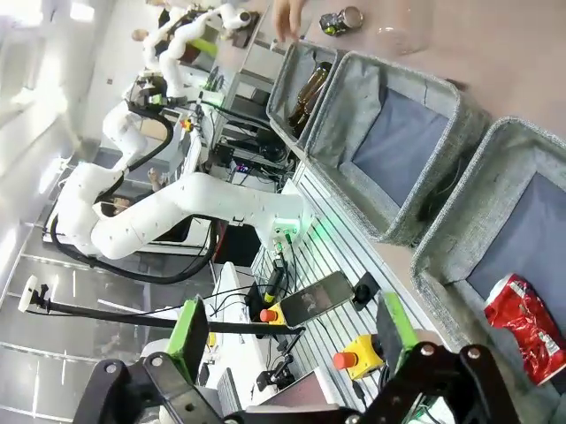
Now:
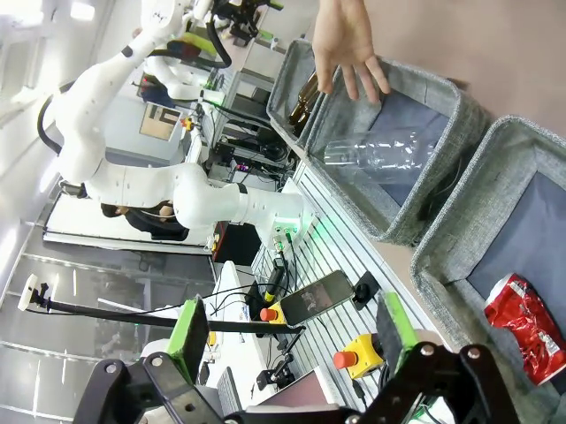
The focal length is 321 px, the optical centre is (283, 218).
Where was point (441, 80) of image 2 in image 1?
[441, 81]
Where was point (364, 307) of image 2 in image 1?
[364, 308]
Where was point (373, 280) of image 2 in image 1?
[373, 281]
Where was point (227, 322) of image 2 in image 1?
[227, 323]
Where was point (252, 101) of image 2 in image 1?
[251, 102]
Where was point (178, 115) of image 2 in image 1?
[177, 116]
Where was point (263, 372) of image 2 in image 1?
[263, 373]
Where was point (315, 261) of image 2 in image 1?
[315, 262]
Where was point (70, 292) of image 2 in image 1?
[69, 293]
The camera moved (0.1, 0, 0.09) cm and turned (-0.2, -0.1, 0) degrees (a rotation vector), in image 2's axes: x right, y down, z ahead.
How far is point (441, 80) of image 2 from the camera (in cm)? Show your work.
Same point in image 1: (441, 81)
Lens distortion: too large to triangulate
Estimated depth ≈ 33.2 cm
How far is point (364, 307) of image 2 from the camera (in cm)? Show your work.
Same point in image 1: (364, 308)
Lens distortion: small
With the camera's turn undone = (364, 308) rotated by (0.2, 0.1, 0) degrees = (365, 307)
Parallax in x = 365 − 364 = 1 px, too small to triangulate
Estimated depth ≈ 70.7 cm
